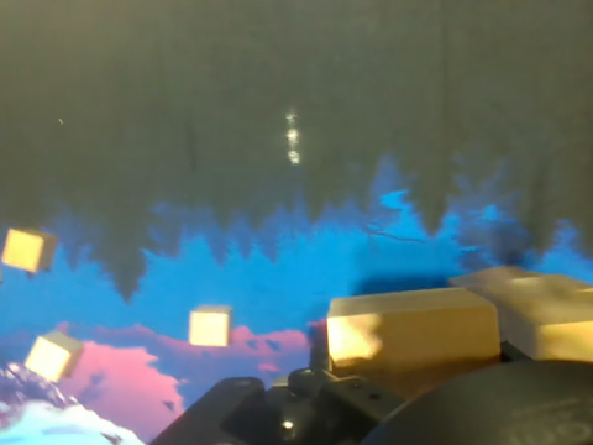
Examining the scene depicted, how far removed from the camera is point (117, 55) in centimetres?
50.1

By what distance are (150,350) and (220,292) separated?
0.276 feet

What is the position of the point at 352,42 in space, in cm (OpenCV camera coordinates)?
(5.0, -15.9, 49.5)

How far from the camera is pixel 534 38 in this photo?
0.490 m

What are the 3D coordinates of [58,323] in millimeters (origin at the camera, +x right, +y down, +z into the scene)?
(-216, 92, 518)

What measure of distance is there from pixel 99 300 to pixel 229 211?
14.4 cm

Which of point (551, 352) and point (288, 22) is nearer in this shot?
point (551, 352)

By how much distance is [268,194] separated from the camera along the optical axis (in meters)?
0.506

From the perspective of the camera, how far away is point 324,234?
19.95 inches

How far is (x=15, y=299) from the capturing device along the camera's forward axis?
518 mm

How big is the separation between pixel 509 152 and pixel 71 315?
0.423 m

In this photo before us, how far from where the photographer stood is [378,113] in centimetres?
49.8

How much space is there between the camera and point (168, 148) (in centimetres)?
50.5

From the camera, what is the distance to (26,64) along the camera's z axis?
0.504m

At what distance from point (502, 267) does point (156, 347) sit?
323 mm

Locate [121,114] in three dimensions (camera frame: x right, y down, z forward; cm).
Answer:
(-15.5, -9.6, 50.4)

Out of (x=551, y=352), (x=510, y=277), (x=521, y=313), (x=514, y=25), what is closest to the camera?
(x=551, y=352)

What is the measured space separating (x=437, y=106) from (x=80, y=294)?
0.364 metres

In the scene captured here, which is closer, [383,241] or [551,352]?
[551,352]

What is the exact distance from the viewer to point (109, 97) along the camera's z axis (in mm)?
504

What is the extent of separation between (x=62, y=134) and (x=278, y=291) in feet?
0.782

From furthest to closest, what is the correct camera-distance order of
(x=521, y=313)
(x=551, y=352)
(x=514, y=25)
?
(x=514, y=25) > (x=521, y=313) > (x=551, y=352)
